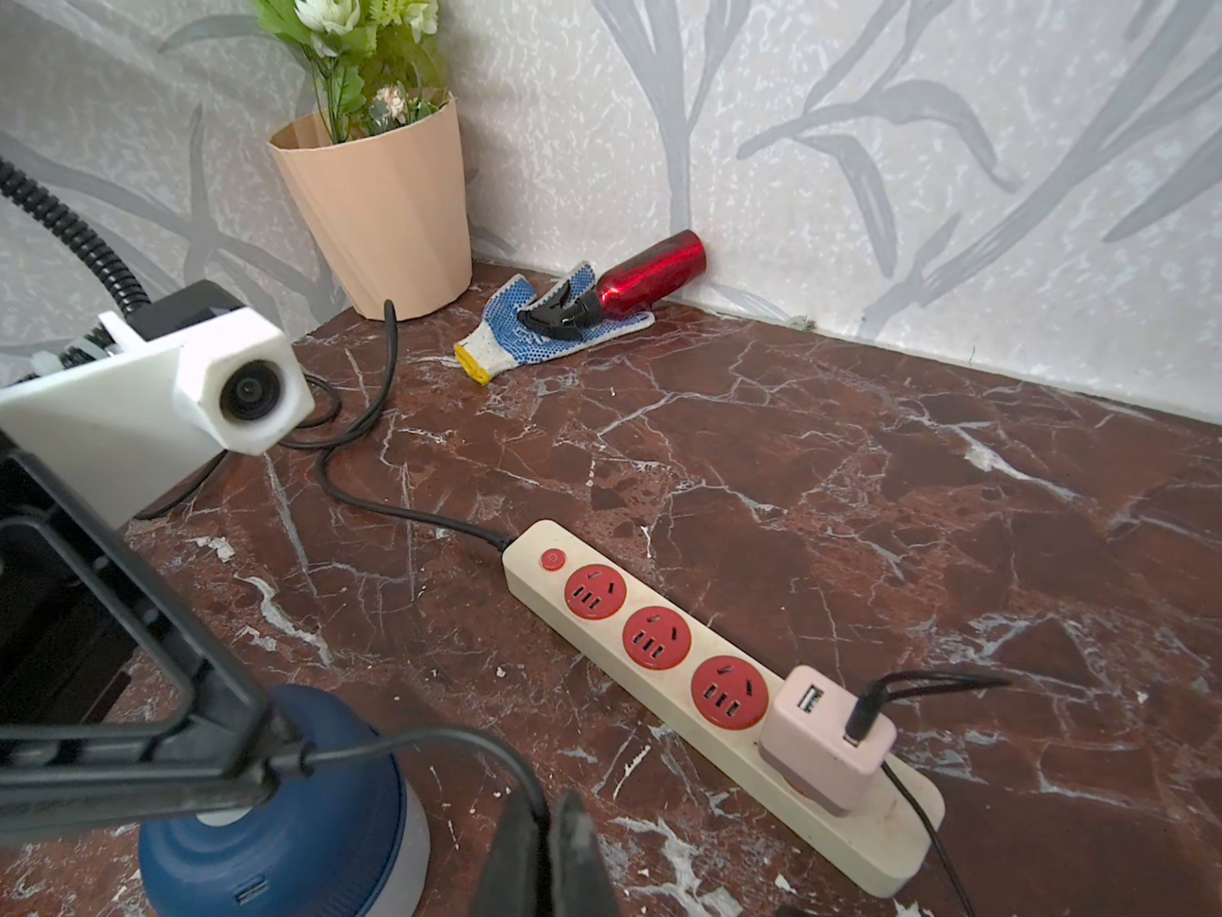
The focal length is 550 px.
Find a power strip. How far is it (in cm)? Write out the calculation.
Location: (663, 655)
Edge pixels: (686, 740), (754, 660)
Span in pixels = √((754 - 686)² + (740 - 660)²) = 105 px
Physical span ≈ 5.2 cm
Distance = focal length · physical span / span in pixels = 550 · 5.2 / 105 = 27.2 cm
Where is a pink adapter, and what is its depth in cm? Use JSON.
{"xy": [828, 765], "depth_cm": 21.2}
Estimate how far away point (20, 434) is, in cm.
14.1
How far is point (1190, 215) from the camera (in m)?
0.366
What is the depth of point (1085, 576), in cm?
32.2
